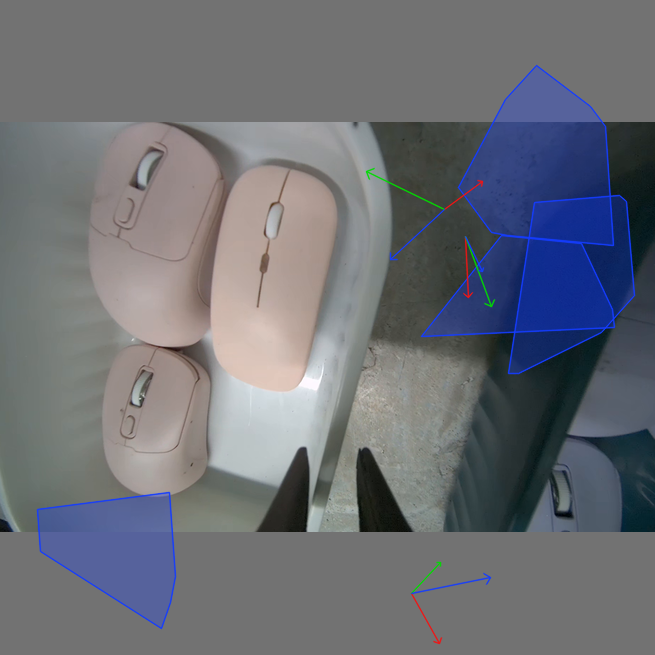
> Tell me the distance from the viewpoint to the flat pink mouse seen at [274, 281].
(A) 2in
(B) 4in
B
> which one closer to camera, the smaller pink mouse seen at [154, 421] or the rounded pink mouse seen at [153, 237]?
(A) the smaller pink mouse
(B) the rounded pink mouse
B
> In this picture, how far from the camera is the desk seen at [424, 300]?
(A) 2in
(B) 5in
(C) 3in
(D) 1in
B
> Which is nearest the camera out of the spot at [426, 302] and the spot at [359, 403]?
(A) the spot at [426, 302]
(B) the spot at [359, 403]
A
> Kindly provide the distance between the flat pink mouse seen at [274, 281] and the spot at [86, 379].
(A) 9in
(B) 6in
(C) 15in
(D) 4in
B
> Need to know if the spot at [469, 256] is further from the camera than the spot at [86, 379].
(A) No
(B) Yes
A
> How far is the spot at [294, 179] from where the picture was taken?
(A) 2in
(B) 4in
B
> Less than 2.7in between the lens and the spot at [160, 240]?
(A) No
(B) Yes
A
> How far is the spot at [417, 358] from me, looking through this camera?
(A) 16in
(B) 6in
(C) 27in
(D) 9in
B
